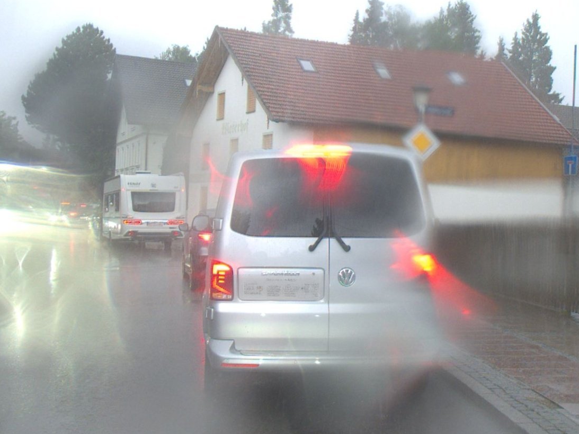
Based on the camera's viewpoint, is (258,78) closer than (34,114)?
Yes

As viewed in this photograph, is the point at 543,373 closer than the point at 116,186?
Yes

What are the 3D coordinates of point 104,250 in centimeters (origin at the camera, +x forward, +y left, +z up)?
(2923, 626, -108)

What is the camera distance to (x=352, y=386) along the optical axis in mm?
6241

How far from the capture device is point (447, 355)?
6257 mm

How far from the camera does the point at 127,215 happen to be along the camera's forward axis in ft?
96.9

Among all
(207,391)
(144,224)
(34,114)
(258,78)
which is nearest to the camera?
(207,391)

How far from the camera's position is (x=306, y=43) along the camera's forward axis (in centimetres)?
4133

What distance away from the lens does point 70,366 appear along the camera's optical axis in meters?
8.20

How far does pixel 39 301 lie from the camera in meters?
13.9

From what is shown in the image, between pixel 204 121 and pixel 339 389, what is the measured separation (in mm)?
38877

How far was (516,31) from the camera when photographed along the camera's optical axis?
1755cm

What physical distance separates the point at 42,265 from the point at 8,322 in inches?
1040

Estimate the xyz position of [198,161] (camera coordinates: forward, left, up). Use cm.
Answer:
(4479, 471, 278)

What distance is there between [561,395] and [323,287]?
6.58 ft

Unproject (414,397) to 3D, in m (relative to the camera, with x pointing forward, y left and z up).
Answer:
(6.26, -0.92, -1.26)

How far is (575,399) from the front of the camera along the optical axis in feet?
21.5

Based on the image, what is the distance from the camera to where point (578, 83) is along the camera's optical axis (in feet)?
89.7

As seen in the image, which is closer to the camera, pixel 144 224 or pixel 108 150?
pixel 144 224

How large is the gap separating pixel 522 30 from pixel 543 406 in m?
12.8

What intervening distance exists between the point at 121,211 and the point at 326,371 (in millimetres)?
24130

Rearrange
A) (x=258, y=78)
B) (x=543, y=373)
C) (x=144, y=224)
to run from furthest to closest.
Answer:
(x=258, y=78), (x=144, y=224), (x=543, y=373)

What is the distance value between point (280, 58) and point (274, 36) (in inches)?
78.0
